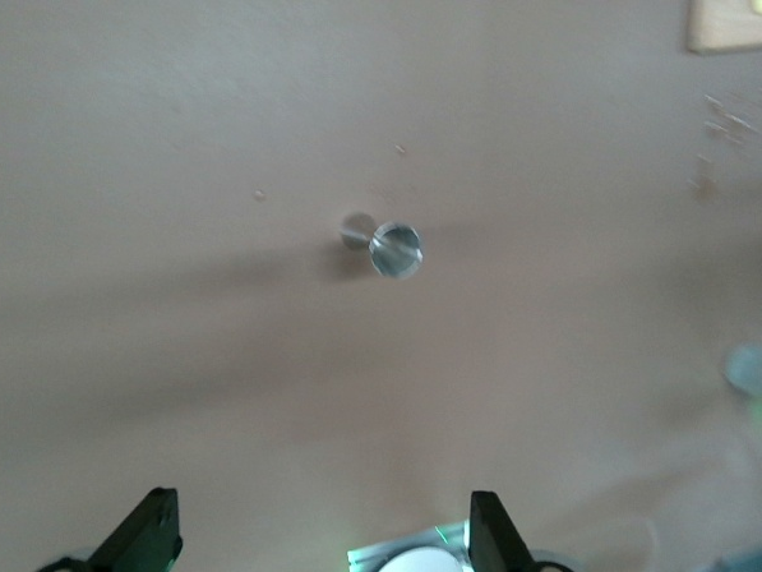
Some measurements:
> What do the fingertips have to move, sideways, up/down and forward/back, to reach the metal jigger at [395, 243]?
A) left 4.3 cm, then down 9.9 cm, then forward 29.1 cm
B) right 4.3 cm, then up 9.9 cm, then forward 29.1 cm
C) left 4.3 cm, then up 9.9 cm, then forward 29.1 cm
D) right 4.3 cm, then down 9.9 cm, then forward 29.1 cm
B)
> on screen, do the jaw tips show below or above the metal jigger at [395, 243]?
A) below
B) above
A)
